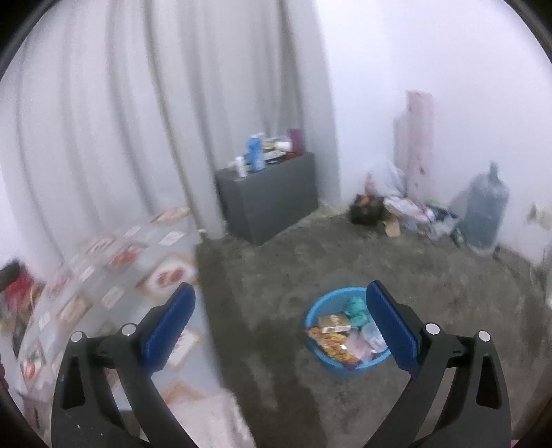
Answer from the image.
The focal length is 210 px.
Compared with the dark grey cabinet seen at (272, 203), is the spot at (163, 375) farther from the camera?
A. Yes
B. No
B.

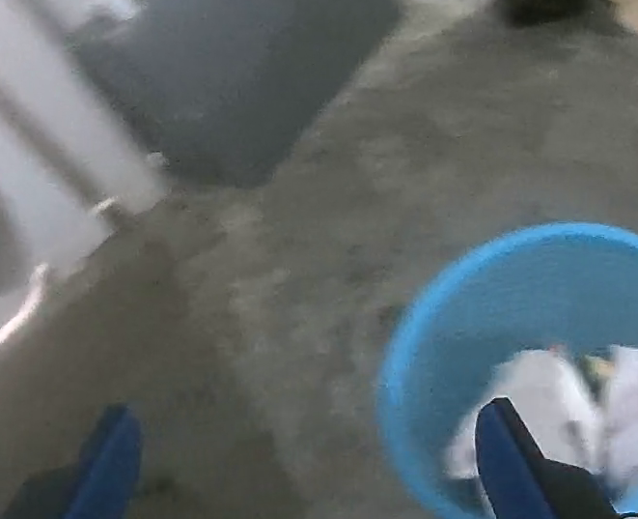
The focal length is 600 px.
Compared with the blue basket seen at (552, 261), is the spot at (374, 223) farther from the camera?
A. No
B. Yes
B.

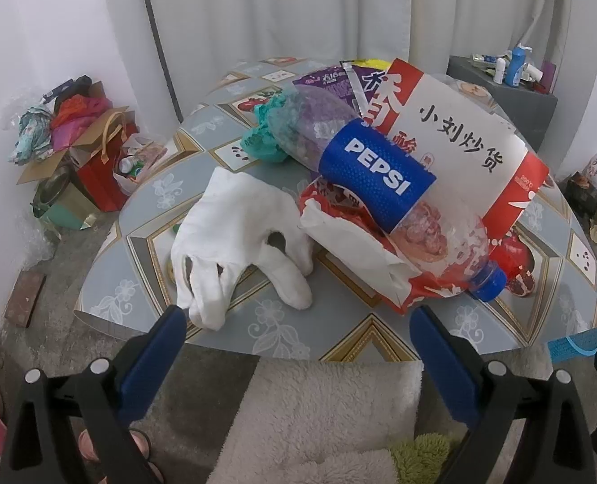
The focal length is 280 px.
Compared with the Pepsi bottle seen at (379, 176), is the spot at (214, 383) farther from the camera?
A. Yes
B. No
A.

